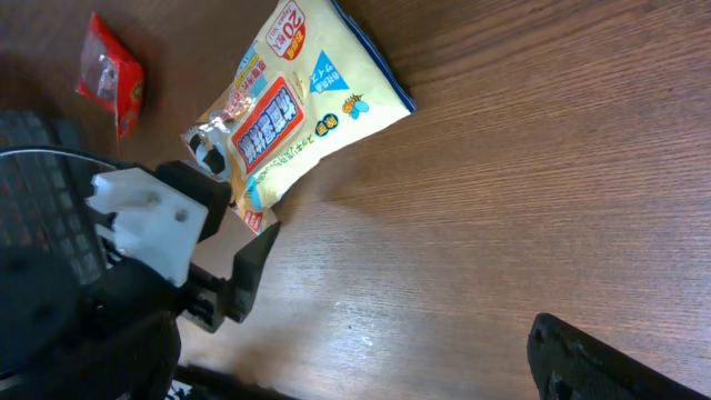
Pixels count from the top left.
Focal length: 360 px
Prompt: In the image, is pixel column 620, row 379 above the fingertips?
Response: No.

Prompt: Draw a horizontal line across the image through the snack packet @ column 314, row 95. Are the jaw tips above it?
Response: No.

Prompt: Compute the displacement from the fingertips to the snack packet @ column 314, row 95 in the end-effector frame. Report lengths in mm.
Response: Left 29 mm, up 30 mm, forward 204 mm.

